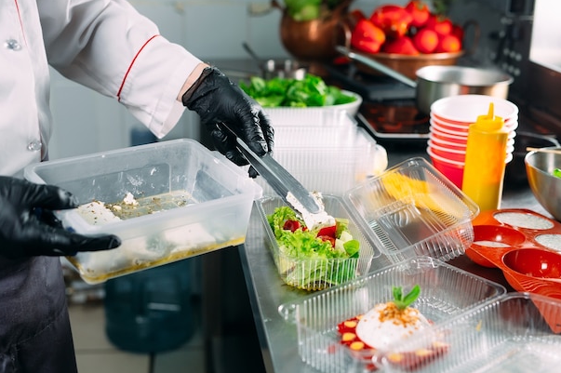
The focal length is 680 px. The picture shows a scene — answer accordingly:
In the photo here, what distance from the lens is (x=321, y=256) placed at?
1.08 metres

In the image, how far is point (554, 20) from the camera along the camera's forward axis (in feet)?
6.46

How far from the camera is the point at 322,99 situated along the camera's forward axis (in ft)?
6.05

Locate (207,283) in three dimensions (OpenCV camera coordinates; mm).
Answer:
(-229, 306, 2148)

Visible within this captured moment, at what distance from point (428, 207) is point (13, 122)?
0.77 m

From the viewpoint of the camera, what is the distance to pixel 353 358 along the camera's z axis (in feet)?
2.91

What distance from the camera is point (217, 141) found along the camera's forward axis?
1.37 meters

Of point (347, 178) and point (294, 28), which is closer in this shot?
point (347, 178)

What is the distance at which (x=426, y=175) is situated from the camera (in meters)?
1.35

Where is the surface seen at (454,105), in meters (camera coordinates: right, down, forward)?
(0.41, -0.19, 1.58)

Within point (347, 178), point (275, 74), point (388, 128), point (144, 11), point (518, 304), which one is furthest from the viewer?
point (144, 11)

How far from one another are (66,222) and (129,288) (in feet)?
5.79

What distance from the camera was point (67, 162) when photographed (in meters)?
1.14

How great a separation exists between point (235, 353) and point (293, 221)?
69cm

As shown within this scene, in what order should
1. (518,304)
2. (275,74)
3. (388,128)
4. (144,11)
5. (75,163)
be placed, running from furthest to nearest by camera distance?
1. (144,11)
2. (275,74)
3. (388,128)
4. (75,163)
5. (518,304)

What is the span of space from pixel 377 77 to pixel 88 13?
116cm

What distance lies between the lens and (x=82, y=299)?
8.97ft

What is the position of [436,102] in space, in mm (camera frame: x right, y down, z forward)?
(357, -191, 1552)

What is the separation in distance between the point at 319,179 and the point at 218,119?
9.8 inches

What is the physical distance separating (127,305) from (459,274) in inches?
72.1

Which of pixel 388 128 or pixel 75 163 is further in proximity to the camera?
pixel 388 128

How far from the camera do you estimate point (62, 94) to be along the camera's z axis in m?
2.70

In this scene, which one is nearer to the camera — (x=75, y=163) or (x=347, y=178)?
(x=75, y=163)
